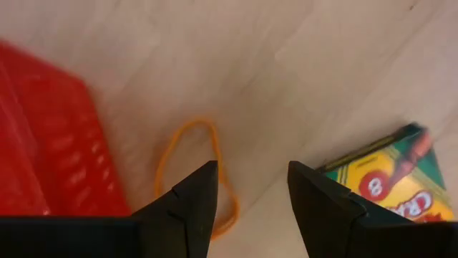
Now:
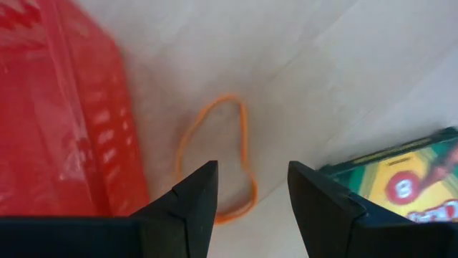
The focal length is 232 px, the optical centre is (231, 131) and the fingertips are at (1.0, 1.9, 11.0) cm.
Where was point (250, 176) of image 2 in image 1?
[229, 193]
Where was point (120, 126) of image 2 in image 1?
[94, 161]
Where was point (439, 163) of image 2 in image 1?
[405, 158]
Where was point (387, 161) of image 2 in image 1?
[355, 163]
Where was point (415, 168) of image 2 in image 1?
[382, 167]
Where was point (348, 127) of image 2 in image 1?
[317, 133]
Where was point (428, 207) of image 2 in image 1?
[400, 201]
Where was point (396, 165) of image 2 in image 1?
[364, 166]
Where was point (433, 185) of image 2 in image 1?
[401, 181]
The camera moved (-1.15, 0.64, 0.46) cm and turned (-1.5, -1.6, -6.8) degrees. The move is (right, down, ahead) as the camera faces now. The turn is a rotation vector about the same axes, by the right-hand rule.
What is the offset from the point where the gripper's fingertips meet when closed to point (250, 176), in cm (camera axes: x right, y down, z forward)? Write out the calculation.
Same point in image 1: (229, 193)
Lens distortion: small
Corrected for the turn = (229, 193) rotated by (1.5, 1.6, 6.8) degrees = (229, 186)
Disparity in x = 229 − 250 = -21 px
Pixels from centre = 229 − 231 = -2 px
Depth = (focal length × move right − pixels from centre × move ahead) / disparity = (232 × (-1.15) − (-2) × 0.46) / (-21) = (-266.8 − (-0.92)) / (-21) = -265.88 / (-21) = 12.7 cm
Right of the camera = (x − centre x) × depth / focal length = (250 − 231) × 12.7 / 232 = 1.0 cm
Down from the camera = (y − centre y) × depth / focal length = (176 − 131) × 12.7 / 232 = 2.5 cm
From the fingertips = (right, down, depth) − fingertips = (1.0, 2.5, 12.7) − (1.0, 1.9, 11.0) = (0.0, 0.6, 1.7) cm
Would the fingertips close on that exact spot? maybe
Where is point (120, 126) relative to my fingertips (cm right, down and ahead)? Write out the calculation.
Same point in image 1: (94, 161)
Lens distortion: small
Corrected for the turn = (94, 161) rotated by (1.5, 1.6, 6.8) degrees = (101, 139)
Disparity in x = 101 − 120 = -19 px
Pixels from centre = 101 − 231 = -130 px
Depth = (focal length × move right − pixels from centre × move ahead) / disparity = (232 × (-1.15) − (-130) × 0.46) / (-19) = (-266.8 − (-59.8)) / (-19) = -207 / (-19) = 10.9 cm
Right of the camera = (x − centre x) × depth / focal length = (120 − 231) × 10.9 / 232 = -5.2 cm
Down from the camera = (y − centre y) × depth / focal length = (126 − 131) × 10.9 / 232 = -0.2 cm
From the fingertips = (right, down, depth) − fingertips = (-5.2, -0.2, 10.9) − (1.0, 1.9, 11.0) = (-6.2, -2.1, -0.1) cm
Would the fingertips close on that exact spot? no
